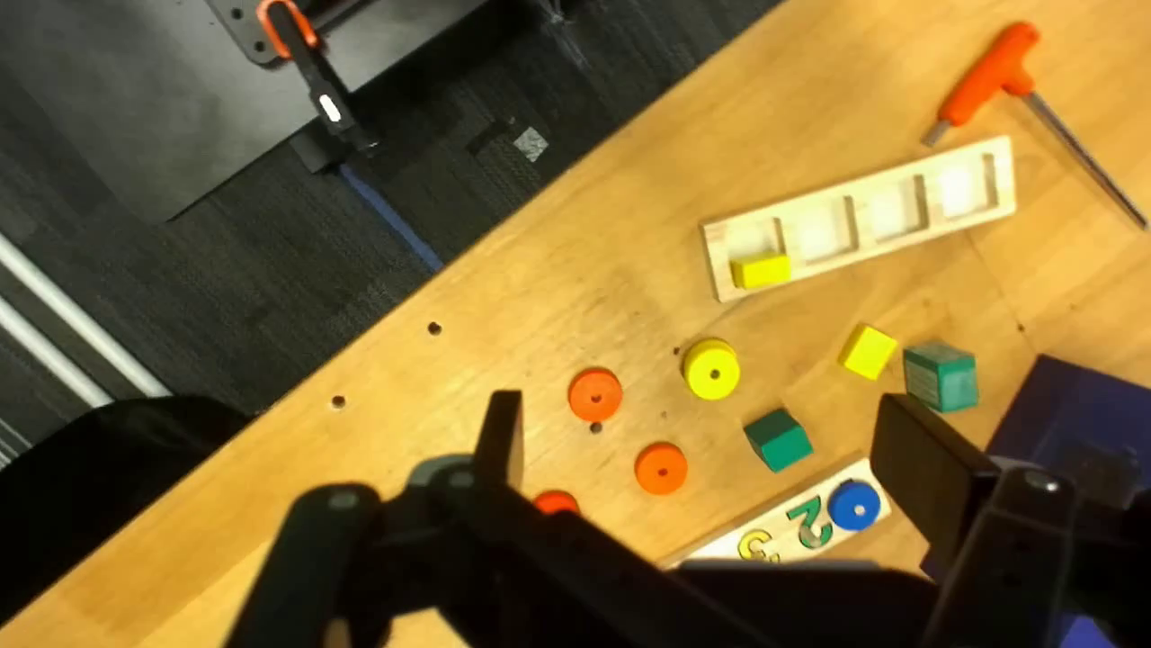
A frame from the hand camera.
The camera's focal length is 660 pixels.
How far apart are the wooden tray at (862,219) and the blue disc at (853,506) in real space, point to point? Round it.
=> 21 centimeters
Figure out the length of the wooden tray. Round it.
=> 22 centimeters
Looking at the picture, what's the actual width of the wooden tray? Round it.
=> 5 centimeters
